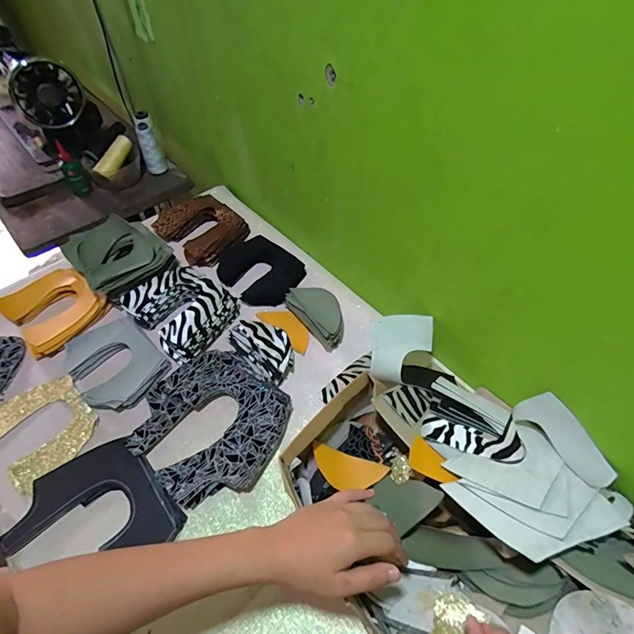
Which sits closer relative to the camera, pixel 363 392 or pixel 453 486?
pixel 453 486

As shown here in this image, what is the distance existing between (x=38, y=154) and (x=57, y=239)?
1.039 feet

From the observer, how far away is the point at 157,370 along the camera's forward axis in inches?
23.79

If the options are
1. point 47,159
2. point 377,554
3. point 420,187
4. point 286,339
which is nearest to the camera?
point 377,554

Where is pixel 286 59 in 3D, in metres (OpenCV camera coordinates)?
(-0.041, -0.350, 0.537)

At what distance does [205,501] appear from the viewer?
0.508 meters

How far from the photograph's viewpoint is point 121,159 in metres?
0.916

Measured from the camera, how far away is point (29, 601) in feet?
0.928

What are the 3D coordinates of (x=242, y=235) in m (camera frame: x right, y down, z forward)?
(-0.148, -0.163, 0.792)

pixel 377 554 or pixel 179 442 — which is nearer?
pixel 377 554

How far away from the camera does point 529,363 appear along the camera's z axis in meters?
0.492

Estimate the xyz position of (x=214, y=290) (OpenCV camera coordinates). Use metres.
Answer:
(-0.170, -0.043, 0.656)

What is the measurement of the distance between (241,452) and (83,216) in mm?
647

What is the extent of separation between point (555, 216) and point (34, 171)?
105.7cm

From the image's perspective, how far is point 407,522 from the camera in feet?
1.453

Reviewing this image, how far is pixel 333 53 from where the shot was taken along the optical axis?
18.87 inches

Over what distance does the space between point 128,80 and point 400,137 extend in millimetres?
848

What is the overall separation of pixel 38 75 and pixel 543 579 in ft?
3.893

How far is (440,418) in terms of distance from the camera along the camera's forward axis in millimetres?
517

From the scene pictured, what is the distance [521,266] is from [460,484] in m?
0.249

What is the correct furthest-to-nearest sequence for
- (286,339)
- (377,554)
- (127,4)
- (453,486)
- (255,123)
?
1. (127,4)
2. (255,123)
3. (286,339)
4. (453,486)
5. (377,554)

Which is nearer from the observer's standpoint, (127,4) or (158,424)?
(158,424)

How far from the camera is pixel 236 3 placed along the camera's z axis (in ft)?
1.940
